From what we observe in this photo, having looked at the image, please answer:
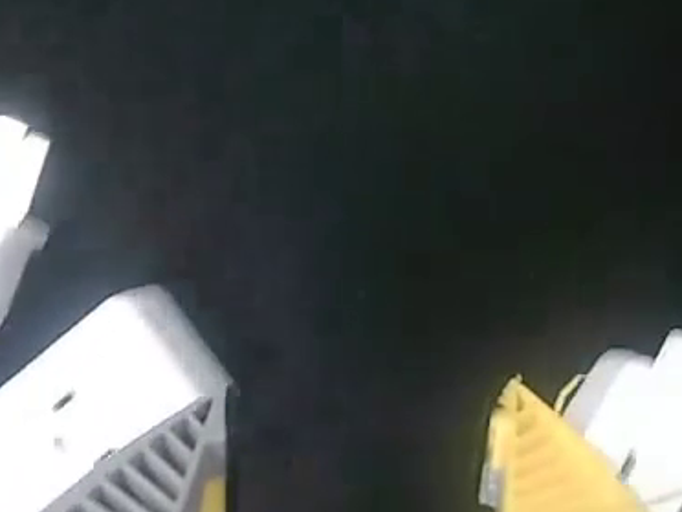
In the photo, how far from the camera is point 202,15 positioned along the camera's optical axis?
0.520 feet

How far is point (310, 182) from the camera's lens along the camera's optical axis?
158 millimetres

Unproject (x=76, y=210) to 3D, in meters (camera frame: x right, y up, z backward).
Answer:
(-0.051, 0.009, -0.160)

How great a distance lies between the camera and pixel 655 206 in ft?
0.51

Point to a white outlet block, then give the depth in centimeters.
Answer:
(70, 400), 14.0 centimeters

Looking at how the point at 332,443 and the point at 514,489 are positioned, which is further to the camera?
the point at 332,443

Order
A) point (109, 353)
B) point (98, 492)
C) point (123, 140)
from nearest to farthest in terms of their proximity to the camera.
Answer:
point (98, 492), point (109, 353), point (123, 140)

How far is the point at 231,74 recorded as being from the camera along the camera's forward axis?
0.519 ft

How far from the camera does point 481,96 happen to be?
0.16 m

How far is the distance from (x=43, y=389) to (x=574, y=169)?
102mm

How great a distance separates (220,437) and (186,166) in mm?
63

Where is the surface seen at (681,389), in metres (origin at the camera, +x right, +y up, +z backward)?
(0.055, -0.022, -0.136)

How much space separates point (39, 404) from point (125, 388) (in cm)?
1.6

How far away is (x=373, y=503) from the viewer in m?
0.16

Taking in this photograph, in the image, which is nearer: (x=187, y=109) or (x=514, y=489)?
(x=514, y=489)

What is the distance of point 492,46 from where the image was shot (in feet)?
0.51

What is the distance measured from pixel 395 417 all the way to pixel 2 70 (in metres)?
0.10

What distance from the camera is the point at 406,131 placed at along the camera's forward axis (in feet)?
0.51

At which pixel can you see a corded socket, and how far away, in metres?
(673, 428), 0.134 metres
